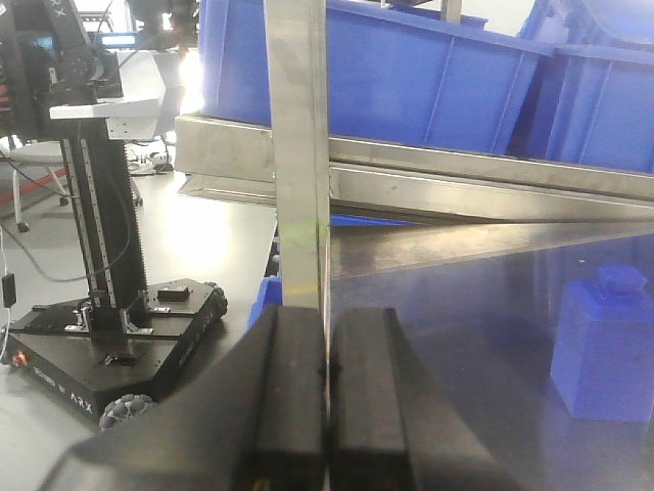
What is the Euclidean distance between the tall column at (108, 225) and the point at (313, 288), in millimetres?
1000 mm or so.
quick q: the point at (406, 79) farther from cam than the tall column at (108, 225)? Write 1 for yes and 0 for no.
0
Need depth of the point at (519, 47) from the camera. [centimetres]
The depth is 67.3 cm.
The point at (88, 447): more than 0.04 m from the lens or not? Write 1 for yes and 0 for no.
1
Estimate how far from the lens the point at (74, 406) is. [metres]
Roughly 1.408 m.
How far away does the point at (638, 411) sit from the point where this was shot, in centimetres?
Roughly 29.0 cm from the viewpoint.
